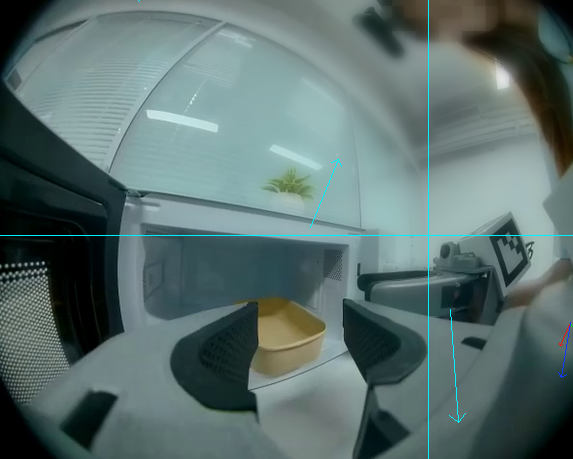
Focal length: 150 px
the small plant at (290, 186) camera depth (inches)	9
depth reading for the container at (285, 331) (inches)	9
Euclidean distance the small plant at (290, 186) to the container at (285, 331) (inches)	10
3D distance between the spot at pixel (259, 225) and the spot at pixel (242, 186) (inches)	14
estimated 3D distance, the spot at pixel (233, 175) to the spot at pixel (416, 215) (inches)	85
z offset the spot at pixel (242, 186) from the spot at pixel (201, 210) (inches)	13
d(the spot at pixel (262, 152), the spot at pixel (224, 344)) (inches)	23
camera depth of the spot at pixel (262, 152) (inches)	20
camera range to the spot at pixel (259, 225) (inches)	6
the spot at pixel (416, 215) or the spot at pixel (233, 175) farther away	spot at pixel (416, 215)
